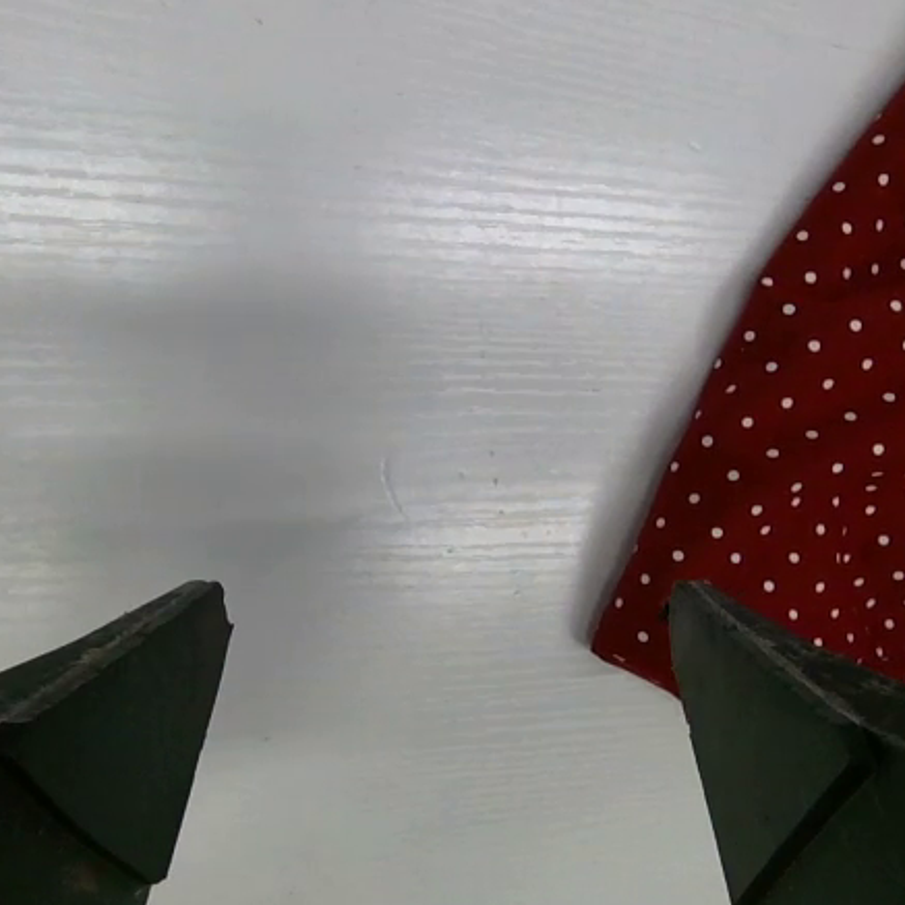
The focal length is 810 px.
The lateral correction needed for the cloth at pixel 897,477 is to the right.
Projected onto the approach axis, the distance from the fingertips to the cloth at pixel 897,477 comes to 85 millimeters.
